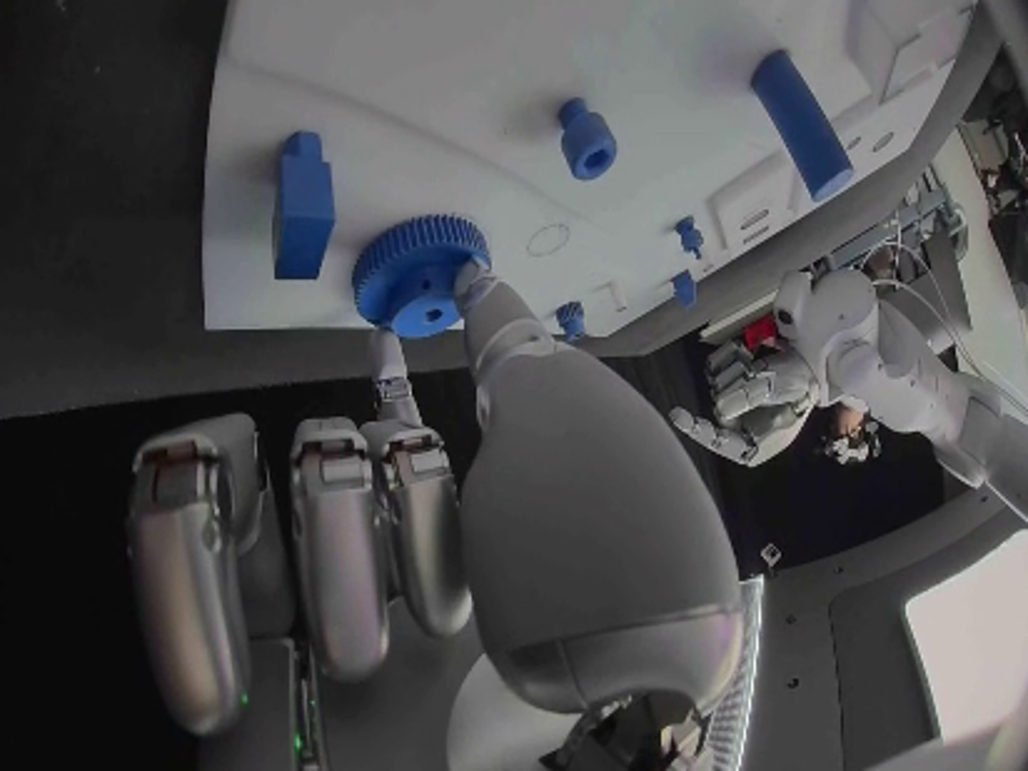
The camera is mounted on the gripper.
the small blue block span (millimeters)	31
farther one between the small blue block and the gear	gear
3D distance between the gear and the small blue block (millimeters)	65
